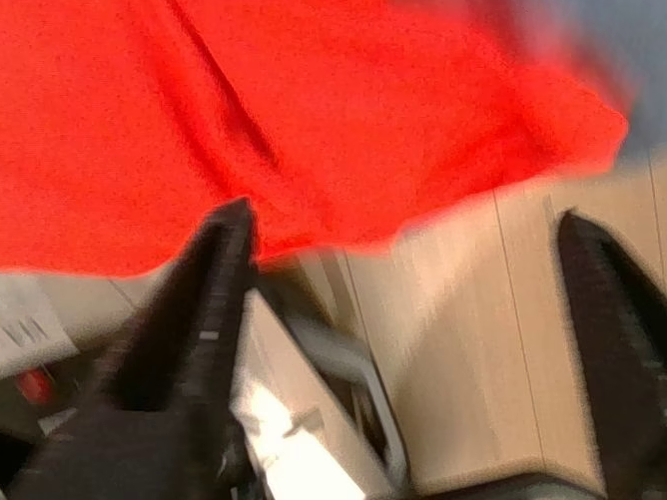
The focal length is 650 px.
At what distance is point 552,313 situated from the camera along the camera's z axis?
932mm

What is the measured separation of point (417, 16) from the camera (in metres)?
0.184

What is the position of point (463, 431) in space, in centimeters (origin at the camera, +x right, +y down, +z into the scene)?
(20.0, 27.7, 97.8)

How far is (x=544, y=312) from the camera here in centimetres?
92.4

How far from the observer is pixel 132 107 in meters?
0.201

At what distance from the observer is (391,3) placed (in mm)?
183

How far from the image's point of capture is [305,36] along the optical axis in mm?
190

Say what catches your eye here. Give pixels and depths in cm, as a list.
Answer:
- shirt (59,84): 19.2 cm

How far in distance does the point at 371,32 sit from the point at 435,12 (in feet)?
0.063

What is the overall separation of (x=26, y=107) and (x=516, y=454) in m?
0.976

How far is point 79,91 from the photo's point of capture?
195mm

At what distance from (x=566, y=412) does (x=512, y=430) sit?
0.088m

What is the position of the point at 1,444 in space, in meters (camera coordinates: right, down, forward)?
(-0.321, 0.189, 0.630)

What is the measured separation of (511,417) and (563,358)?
4.79 inches

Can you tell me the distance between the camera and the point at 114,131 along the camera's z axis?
0.665 feet
